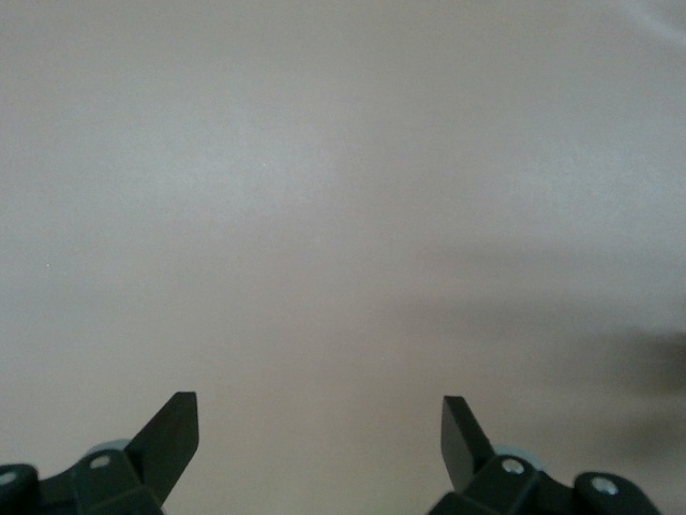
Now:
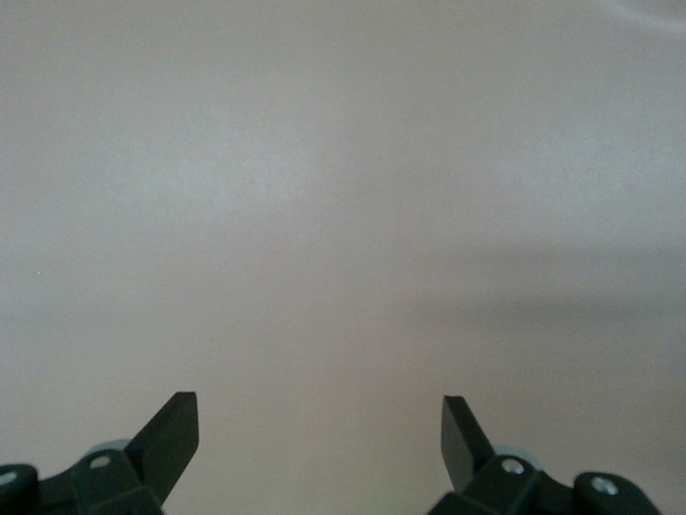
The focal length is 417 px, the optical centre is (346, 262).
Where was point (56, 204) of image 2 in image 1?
[68, 196]
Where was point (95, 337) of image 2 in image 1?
[103, 333]
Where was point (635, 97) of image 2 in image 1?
[664, 114]
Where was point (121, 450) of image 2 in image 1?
on the gripper
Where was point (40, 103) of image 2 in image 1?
[56, 92]
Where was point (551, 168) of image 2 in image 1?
[575, 183]
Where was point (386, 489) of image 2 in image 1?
[391, 499]
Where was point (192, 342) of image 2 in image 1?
[201, 343]
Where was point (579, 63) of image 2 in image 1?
[609, 78]
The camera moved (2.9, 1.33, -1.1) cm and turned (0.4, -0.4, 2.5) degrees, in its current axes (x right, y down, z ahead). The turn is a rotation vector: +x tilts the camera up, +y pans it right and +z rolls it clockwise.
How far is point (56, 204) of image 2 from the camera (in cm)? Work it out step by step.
Match in image 1: (68, 196)
Lens distortion: small
With the camera's turn undone = (68, 196) rotated by (-0.4, 0.4, -2.5) degrees = (70, 211)
Disparity in x = 70 - 56 = 14 px
Pixels from centre = 70 - 346 = -276 px
Depth = (focal length · move right - pixels from centre · move ahead) / disparity = (417 · 2.9 - (-276) · (-1.1)) / 14 = (1209.3 - 303.6) / 14 = 905.7 / 14 = 64.7 cm
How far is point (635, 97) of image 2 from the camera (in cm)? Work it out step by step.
Match in image 1: (664, 114)
Lens distortion: small
With the camera's turn undone = (664, 114) rotated by (-0.4, 0.4, -2.5) degrees = (661, 103)
Disparity in x = 661 - 635 = 26 px
Pixels from centre = 661 - 346 = 315 px
Depth = (focal length · move right - pixels from centre · move ahead) / disparity = (417 · 2.9 - 315 · (-1.1)) / 26 = (1209.3 - (-346.5)) / 26 = 1555.8 / 26 = 59.8 cm
